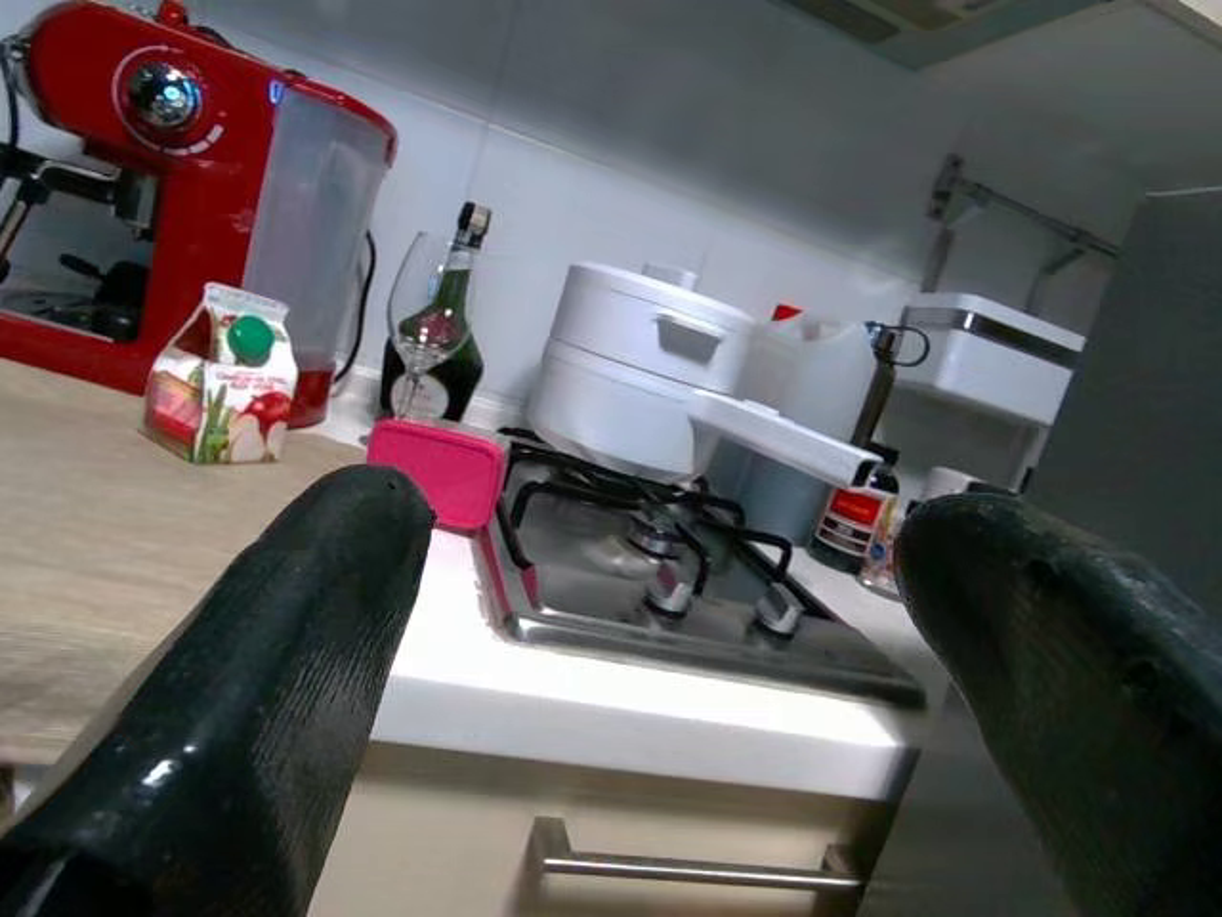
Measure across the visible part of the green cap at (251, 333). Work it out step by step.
Real span ≈ 3.4 cm
Endpoints: (251, 316), (251, 365)
Span in pixels = 365 - 316 = 49 px
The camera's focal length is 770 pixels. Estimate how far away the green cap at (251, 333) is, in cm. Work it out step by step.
Depth = focal length * real span / span in pixels = 770 * 3.4 / 49 = 53.4 cm
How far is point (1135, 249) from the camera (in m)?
0.35
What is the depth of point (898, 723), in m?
0.46
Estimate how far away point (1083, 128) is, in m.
0.95
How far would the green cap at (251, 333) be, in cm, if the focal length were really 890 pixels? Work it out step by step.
Depth = focal length * real span / span in pixels = 890 * 3.4 / 49 = 61.8 cm
